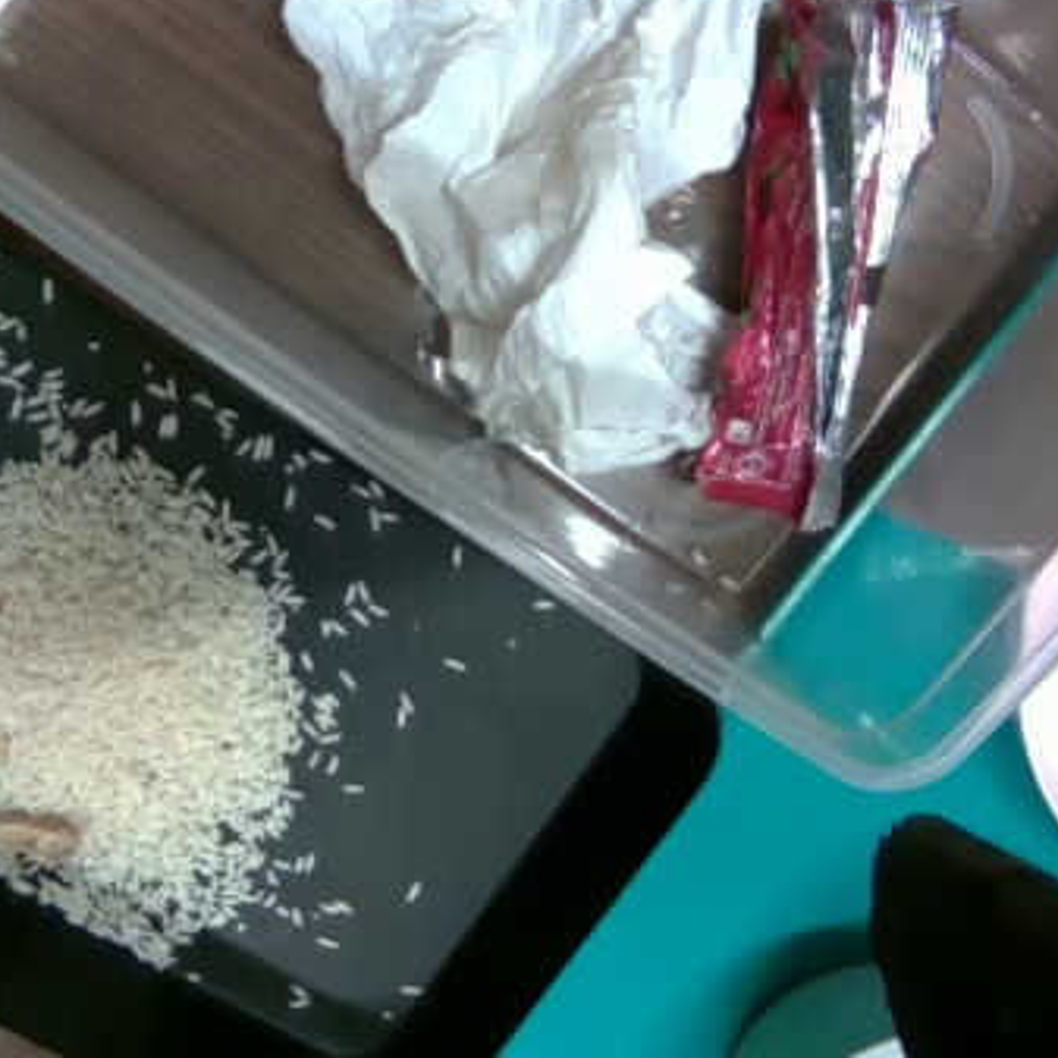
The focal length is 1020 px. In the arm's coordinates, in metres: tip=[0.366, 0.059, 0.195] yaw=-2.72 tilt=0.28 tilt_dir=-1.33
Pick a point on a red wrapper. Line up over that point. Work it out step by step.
Red wrapper: pixel (846, 111)
Where the gripper would land: (354, 491)
Error right in the image ≈ 0.110 m
Error up in the image ≈ 0.096 m
Image right, in the arm's axes = (cos(yaw), sin(yaw)) = (cos(-2.72), sin(-2.72)) = (-0.912, -0.409)
Image up, in the arm's axes = (-sin(yaw), cos(yaw)) = (0.409, -0.912)
Move = error right × image right + error up × image up = 0.110 × (-0.912, -0.409) + 0.096 × (0.409, -0.912) = (-0.061, -0.133) m
Goal = tip + move = (0.366, 0.059) + (-0.061, -0.133) = (0.305, -0.074) m
Length of the move = √((-0.061)² + (-0.133)²) = 0.146 m
Lined up to begin with (within 0.02 m)? 0.146 ≥ 0.02, so no
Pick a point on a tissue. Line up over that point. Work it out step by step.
Tissue: pixel (532, 67)
Where the gripper would land: (354, 491)
Error right in the image ≈ 0.043 m
Error up in the image ≈ 0.110 m
Image right, in the arm's axes = (cos(yaw), sin(yaw)) = (cos(-2.72), sin(-2.72)) = (-0.912, -0.409)
Image up, in the arm's axes = (-sin(yaw), cos(yaw)) = (0.409, -0.912)
Move = error right × image right + error up × image up = 0.043 × (-0.912, -0.409) + 0.110 × (0.409, -0.912) = (0.006, -0.118) m
Goal = tip + move = (0.366, 0.059) + (0.006, -0.118) = (0.372, -0.059) m
Length of the move = √(0.006² + (-0.118)²) = 0.118 m
Lined up to begin with (within 0.02 m)? 0.118 ≥ 0.02, so no
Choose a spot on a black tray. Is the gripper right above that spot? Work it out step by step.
Black tray: pixel (582, 748)
Where the gripper would land: (354, 491)
Error right in the image ≈ 0.070 m
Error up in the image ≈ -0.079 m
Image right, in the arm's axes = (cos(yaw), sin(yaw)) = (cos(-2.72), sin(-2.72)) = (-0.912, -0.409)
Image up, in the arm's axes = (-sin(yaw), cos(yaw)) = (0.409, -0.912)
Move = error right × image right + error up × image up = 0.070 × (-0.912, -0.409) + (-0.079) × (0.409, -0.912) = (-0.096, 0.043) m
Goal = tip + move = (0.366, 0.059) + (-0.096, 0.043) = (0.270, 0.102) m
Length of the move = √((-0.096)² + 0.043²) = 0.105 m
Lined up (within 0.02 m)? 0.105 ≥ 0.02, so no
